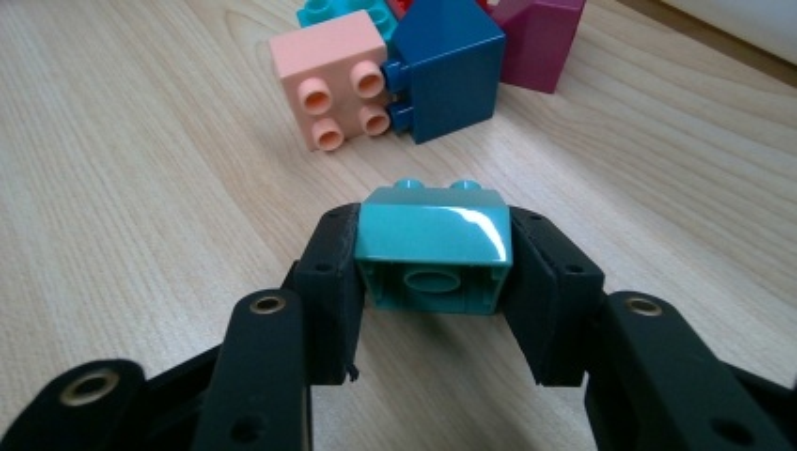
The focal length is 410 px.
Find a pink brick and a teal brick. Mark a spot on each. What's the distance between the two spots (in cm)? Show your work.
Pink brick: pixel (326, 79), depth: about 11.7 cm
Teal brick: pixel (433, 233), depth: about 8.1 cm
Gap across the image: about 5.1 cm
Depth gap = 11.7 - 8.1 = 3.6 cm
Straight-line distance = sqrt(gap across the image^2 + depth gap^2) = sqrt(5.1^2 + 3.6^2) = 6.2 cm
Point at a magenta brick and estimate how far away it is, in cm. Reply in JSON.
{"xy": [540, 44], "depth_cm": 12.8}
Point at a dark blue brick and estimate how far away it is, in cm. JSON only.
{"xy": [452, 72], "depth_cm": 11.6}
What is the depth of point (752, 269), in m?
0.106
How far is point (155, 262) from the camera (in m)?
0.123
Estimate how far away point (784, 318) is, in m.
0.099
